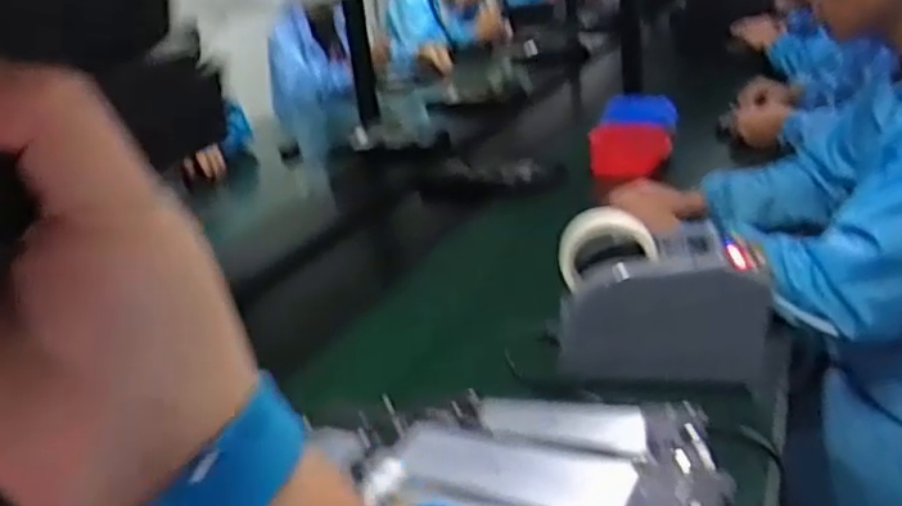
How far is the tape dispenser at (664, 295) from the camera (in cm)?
84.8
